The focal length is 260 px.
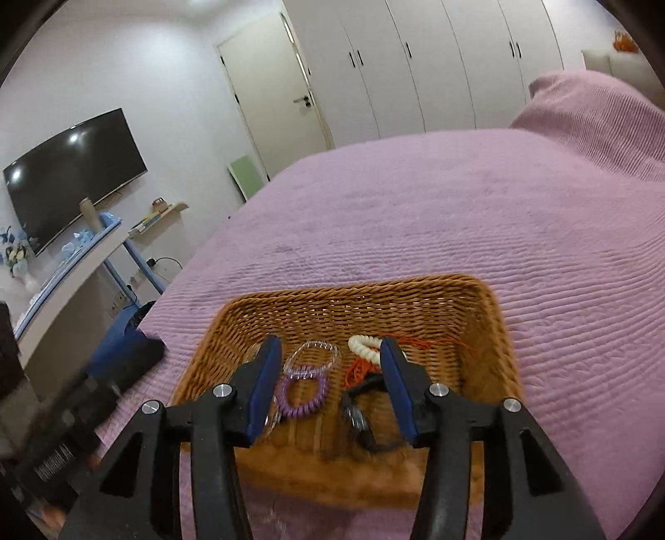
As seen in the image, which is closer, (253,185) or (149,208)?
(149,208)

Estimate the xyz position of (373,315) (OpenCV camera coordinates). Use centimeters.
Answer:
(4.1, 3.8, 24.4)

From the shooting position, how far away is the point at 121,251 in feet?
3.892

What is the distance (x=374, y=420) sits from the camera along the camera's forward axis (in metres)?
0.183

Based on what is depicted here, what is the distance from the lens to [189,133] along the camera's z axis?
66.39 inches

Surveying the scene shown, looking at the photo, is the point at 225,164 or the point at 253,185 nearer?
the point at 225,164

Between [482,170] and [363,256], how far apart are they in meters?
0.450

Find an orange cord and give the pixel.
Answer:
[359, 370]

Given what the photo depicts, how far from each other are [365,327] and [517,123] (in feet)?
4.818

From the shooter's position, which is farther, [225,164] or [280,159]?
[280,159]

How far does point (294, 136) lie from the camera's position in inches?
91.41

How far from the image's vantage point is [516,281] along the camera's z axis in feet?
0.849

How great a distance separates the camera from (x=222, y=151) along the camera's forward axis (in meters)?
2.084

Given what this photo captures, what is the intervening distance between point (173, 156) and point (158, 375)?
1933 millimetres

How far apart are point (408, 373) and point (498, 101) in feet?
6.974

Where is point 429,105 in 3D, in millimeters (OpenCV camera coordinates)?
(709, -1237, 1449)

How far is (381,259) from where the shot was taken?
0.370 m

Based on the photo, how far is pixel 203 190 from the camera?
189.9 cm
